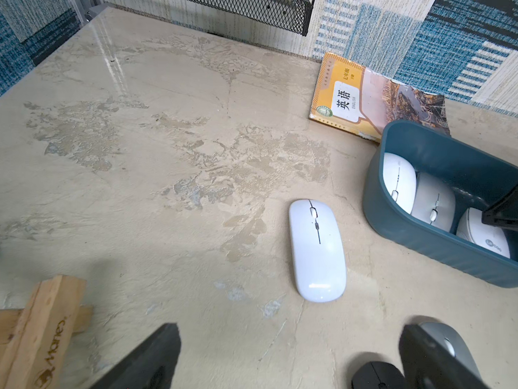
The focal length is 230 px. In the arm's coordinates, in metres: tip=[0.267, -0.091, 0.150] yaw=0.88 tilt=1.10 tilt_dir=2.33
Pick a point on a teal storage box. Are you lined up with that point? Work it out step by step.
Teal storage box: pixel (480, 177)
Spot straight below the gripper: (256, 357)
Gap right in the picture ≈ 0.303 m
Gap up in the picture ≈ 0.211 m
Picture right, in the arm's axes = (cos(yaw), sin(yaw)) = (cos(0.88), sin(0.88)) = (0.637, 0.771)
Picture up, in the arm's axes = (-sin(yaw), cos(yaw)) = (-0.771, 0.637)
Move = gap right · picture right + gap up · picture up = 0.303 · (0.637, 0.771) + 0.211 · (-0.771, 0.637) = (0.030, 0.368) m
Target = tip + move = (0.267, -0.091) + (0.030, 0.368) = (0.297, 0.277) m
Length of the move = √(0.030² + 0.368²) = 0.369 m
Lined up (within 0.02 m)? 0.369 ≥ 0.02, so no
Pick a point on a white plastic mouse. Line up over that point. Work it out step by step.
White plastic mouse: pixel (485, 235)
Spot straight below the gripper: (256, 357)
Gap right in the picture ≈ 0.259 m
Gap up in the picture ≈ 0.117 m
Picture right, in the arm's axes = (cos(yaw), sin(yaw)) = (cos(0.88), sin(0.88)) = (0.637, 0.771)
Picture up, in the arm's axes = (-sin(yaw), cos(yaw)) = (-0.771, 0.637)
Move = gap right · picture right + gap up · picture up = 0.259 · (0.637, 0.771) + 0.117 · (-0.771, 0.637) = (0.075, 0.274) m
Target = tip + move = (0.267, -0.091) + (0.075, 0.274) = (0.342, 0.183) m
Length of the move = √(0.075² + 0.274²) = 0.284 m
Lined up before the move (within 0.02 m)? 0.284 ≥ 0.02, so no
